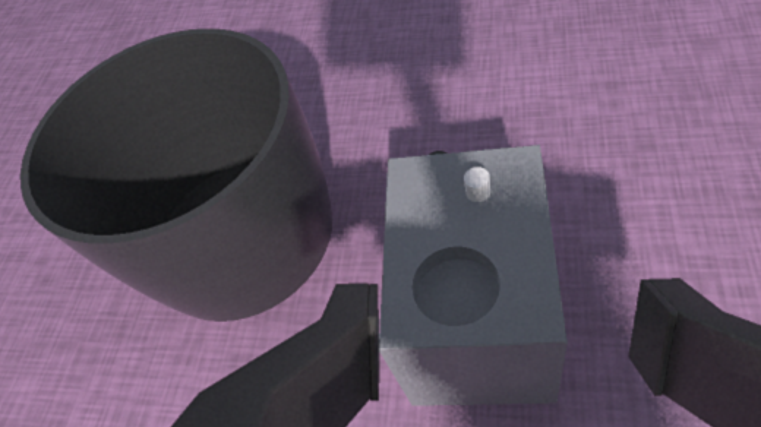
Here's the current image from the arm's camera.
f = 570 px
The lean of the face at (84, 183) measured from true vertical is 2°.
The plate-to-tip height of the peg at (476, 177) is 9 mm.
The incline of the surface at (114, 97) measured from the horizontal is 89°.
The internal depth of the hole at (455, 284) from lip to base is 10 mm.
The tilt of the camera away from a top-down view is 36°.
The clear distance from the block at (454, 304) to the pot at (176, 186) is 39 mm.
